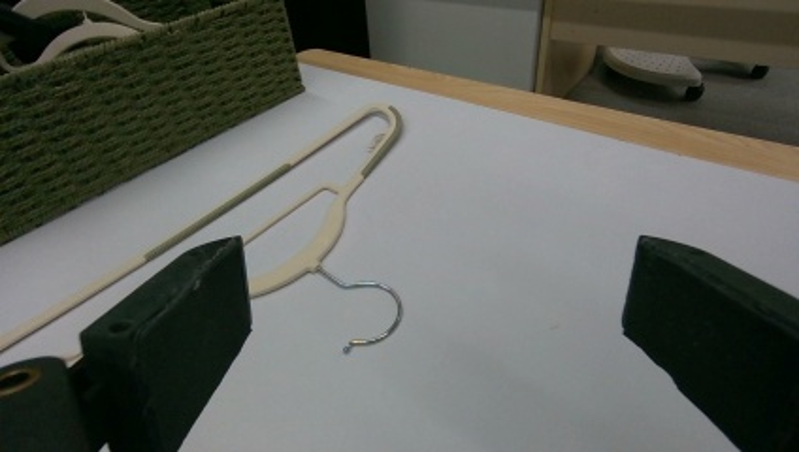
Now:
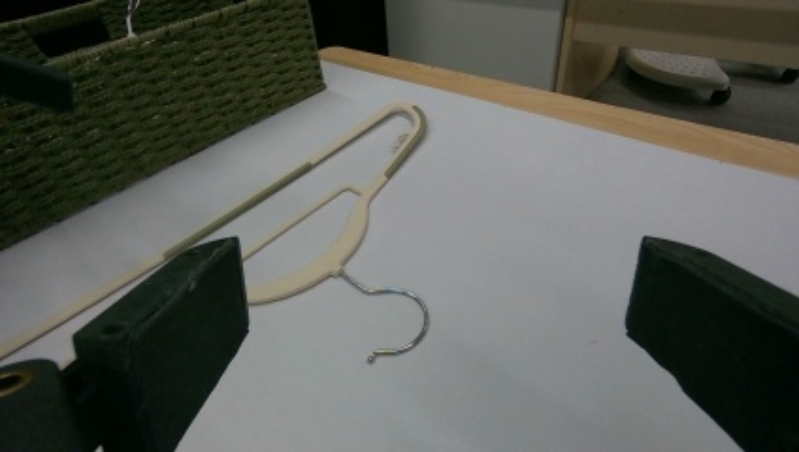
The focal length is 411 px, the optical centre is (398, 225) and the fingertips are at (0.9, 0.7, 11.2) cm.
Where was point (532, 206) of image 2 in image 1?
[505, 201]
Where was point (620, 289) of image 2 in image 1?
[606, 284]
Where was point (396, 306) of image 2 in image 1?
[371, 298]
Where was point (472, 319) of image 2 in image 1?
[444, 309]
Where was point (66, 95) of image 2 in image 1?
[43, 100]
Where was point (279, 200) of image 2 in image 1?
[259, 200]
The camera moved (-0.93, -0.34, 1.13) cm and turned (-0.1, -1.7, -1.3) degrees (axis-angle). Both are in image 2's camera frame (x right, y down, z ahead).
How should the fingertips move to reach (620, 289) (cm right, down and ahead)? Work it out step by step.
Same point in image 1: (606, 284)
Lens distortion: small
Without the rotation = (606, 284) rotated by (0.1, 1.7, 1.3) degrees = (620, 289)
Disparity in x = 620 - 620 = 0 px, too small to triangulate
Depth by eye ≈ 24.8 cm
Right of the camera = (x - centre x) × depth / focal length = (620 - 398) × 24.8 / 411 = 13.4 cm
Down from the camera = (y - centre y) × depth / focal length = (289 - 225) × 24.8 / 411 = 3.9 cm
From the fingertips = (right, down, depth) - fingertips = (13.4, 3.9, 24.8) - (0.9, 0.7, 11.2) = (12.5, 3.2, 13.6) cm
Between the fingers? no
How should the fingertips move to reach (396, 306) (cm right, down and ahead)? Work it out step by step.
Same point in image 1: (371, 298)
Lens distortion: small, but the shift is too small to rely on once the turn is undone
Depth by eye ≈ 25.7 cm
Right of the camera = (x - centre x) × depth / focal length = (396 - 398) × 25.7 / 411 = -0.1 cm
Down from the camera = (y - centre y) × depth / focal length = (306 - 225) × 25.7 / 411 = 5.1 cm
From the fingertips = (right, down, depth) - fingertips = (-0.1, 5.1, 25.7) - (0.9, 0.7, 11.2) = (-1.0, 4.4, 14.5) cm
Between the fingers? no
